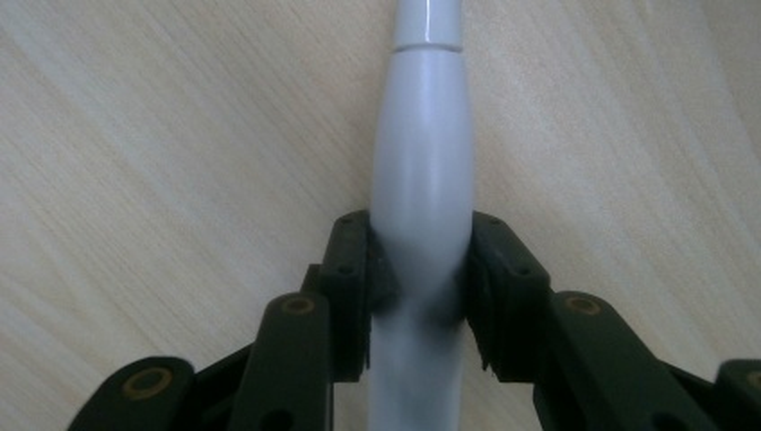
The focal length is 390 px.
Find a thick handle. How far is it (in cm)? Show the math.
Position in the image: (422, 162)
Edge pixels: (370, 215), (471, 216)
Size in the image = √((471 - 370)² + (216 - 215)²) = 101 px
Physical size ≈ 2.2 cm
Depth = focal length · physical size / size in the image = 390 · 2.2 / 101 = 8.5 cm
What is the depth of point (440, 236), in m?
0.082
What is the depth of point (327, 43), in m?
0.101
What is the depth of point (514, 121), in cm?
10.4
